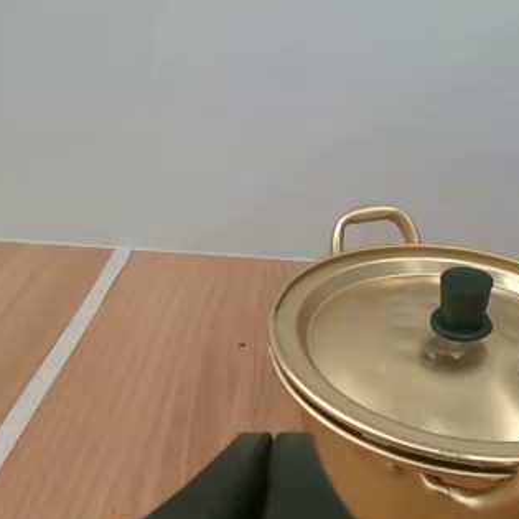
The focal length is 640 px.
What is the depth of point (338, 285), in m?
0.326
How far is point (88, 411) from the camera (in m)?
0.334
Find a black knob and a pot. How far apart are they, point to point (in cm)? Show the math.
Black knob: at (463, 305), depth ≈ 27.4 cm
Pot: at (465, 404), depth ≈ 24.7 cm
Offset across the image ≈ 3.8 cm
Depth offset = 27.4 - 24.7 = 2.7 cm
Straight-line distance = √(offset across the image² + depth offset²) = √(3.8² + 2.7²) = 4.7 cm
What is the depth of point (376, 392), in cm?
25.2
